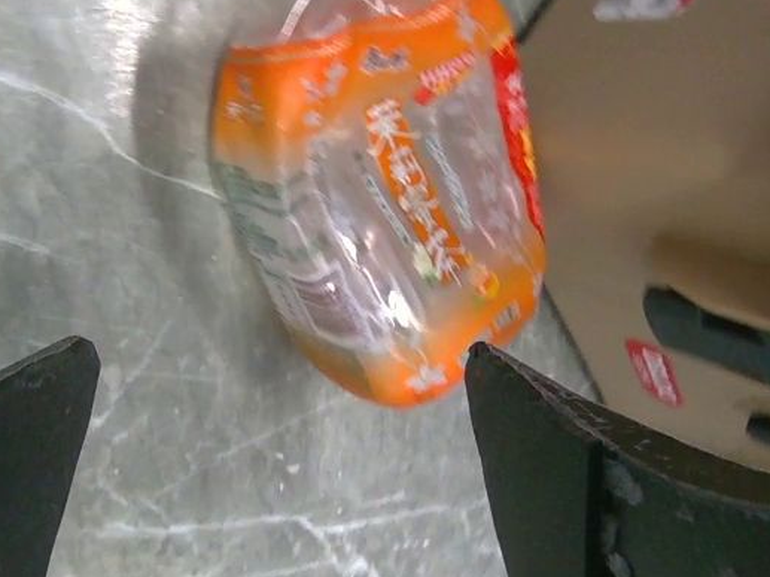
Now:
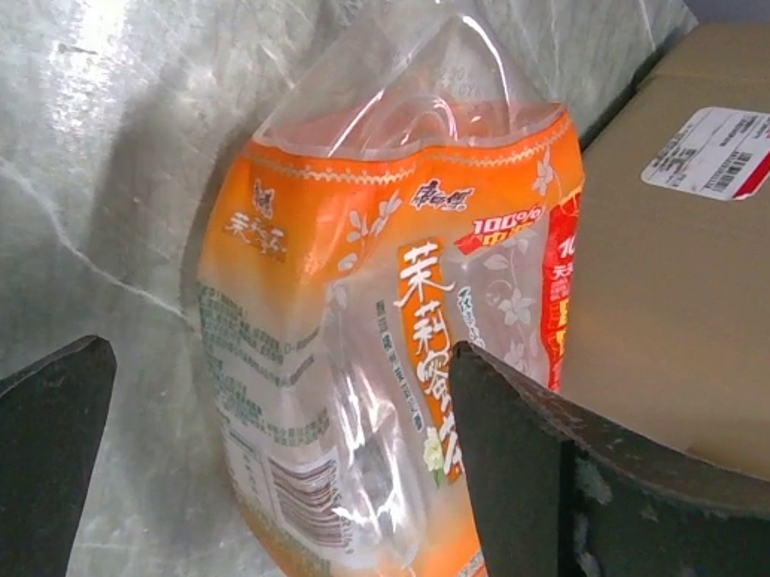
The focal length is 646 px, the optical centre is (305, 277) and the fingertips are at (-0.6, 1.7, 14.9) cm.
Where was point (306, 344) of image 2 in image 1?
[295, 184]
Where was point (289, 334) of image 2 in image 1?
[280, 177]
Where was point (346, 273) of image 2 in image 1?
[316, 129]
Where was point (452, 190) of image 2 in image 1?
[391, 53]
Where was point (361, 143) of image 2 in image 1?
[302, 29]
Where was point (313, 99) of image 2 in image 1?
[270, 6]
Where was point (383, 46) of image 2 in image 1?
out of view
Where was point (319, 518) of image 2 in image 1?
[337, 316]
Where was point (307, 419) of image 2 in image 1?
[308, 239]
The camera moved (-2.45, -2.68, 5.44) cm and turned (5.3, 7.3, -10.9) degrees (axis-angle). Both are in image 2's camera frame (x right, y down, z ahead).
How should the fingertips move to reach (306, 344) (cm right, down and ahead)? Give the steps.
Match in image 1: (295, 184)
Lens distortion: small
Corrected for the turn = (295, 184) rotated by (-5.3, -7.3, 10.9) degrees = (225, 236)
Disparity in y = 236 - 344 = -108 px
Pixels from centre = 236 - 277 = -41 px
Depth = (focal length * move down - pixels from centre * move ahead) / disparity = (646 * (-2.68) - (-41) * 5.44) / (-108) = (-1731.28 - (-223.04)) / (-108) = -1508.24 / (-108) = 14.0 cm
Right of the camera = (x - centre x) * depth / focal length = (306 - 305) * 14.0 / 646 = 0.0 cm
Down from the camera = (y - centre y) * depth / focal length = (344 - 277) * 14.0 / 646 = 1.5 cm
From the fingertips = (right, down, depth) - fingertips = (0.0, 1.5, 14.0) - (-0.6, 1.7, 14.9) = (0.6, -0.2, -0.9) cm
Is that point where the fingertips would close? yes
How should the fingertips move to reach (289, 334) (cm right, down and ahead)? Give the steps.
Match in image 1: (280, 177)
Lens distortion: small
Corrected for the turn = (280, 177) rotated by (-5.3, -7.3, 10.9) degrees = (212, 226)
Disparity in y = 226 - 334 = -108 px
Pixels from centre = 226 - 277 = -51 px
Depth = (focal length * move down - pixels from centre * move ahead) / disparity = (646 * (-2.68) - (-51) * 5.44) / (-108) = (-1731.28 - (-277.44)) / (-108) = -1453.84 / (-108) = 13.5 cm
Right of the camera = (x - centre x) * depth / focal length = (289 - 305) * 13.5 / 646 = -0.3 cm
Down from the camera = (y - centre y) * depth / focal length = (334 - 277) * 13.5 / 646 = 1.2 cm
From the fingertips = (right, down, depth) - fingertips = (-0.3, 1.2, 13.5) - (-0.6, 1.7, 14.9) = (0.3, -0.5, -1.4) cm
Is that point where the fingertips would close? maybe
